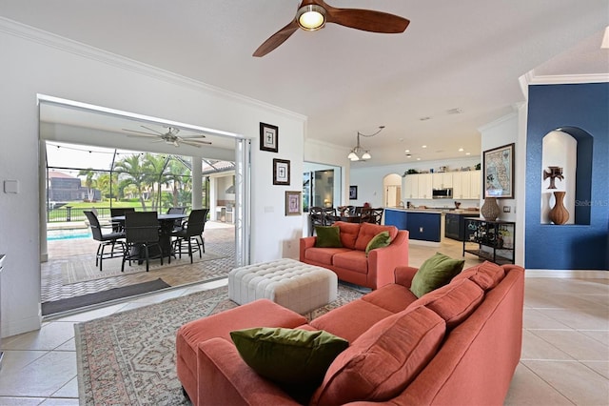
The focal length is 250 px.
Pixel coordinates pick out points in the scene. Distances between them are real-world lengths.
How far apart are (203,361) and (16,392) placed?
5.30 feet

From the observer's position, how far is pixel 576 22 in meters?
2.24

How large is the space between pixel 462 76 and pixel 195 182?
23.1 feet

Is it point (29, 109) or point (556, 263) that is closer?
point (29, 109)

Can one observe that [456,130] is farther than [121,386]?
Yes

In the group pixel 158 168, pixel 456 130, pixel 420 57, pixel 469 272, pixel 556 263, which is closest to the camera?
pixel 469 272

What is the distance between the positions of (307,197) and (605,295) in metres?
7.10

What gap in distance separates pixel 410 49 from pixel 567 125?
3316mm

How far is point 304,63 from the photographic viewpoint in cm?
291

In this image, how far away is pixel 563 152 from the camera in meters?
4.21

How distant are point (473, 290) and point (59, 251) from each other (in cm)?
765

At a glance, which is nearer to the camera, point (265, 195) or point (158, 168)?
point (265, 195)

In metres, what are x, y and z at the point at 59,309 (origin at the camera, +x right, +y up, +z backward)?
(-2.68, -1.16, -2.78)

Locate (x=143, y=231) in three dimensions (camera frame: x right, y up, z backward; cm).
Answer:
(-264, -46, -416)

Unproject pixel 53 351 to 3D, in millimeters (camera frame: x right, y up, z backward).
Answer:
(-2044, -1206, -2070)

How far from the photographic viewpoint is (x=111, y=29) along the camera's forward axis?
2336 mm

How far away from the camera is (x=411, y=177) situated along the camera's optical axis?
10.2m

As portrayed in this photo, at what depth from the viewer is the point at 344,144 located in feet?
24.1

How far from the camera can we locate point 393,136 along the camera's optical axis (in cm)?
628

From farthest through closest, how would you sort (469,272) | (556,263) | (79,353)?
1. (556,263)
2. (79,353)
3. (469,272)

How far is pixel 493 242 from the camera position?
4609mm

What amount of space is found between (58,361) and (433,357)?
2655 millimetres

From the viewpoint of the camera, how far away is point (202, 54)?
2.75 m
